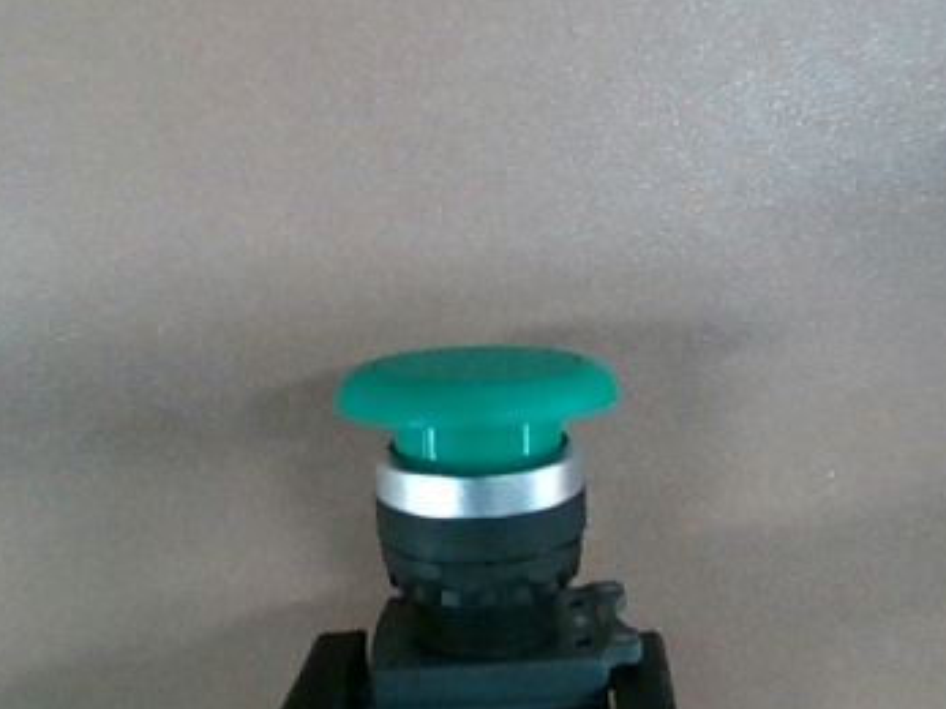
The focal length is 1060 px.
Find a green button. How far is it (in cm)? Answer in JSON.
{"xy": [475, 410], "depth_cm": 13.6}
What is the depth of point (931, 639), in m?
0.187
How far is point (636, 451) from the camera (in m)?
0.182
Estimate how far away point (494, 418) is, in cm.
13.6
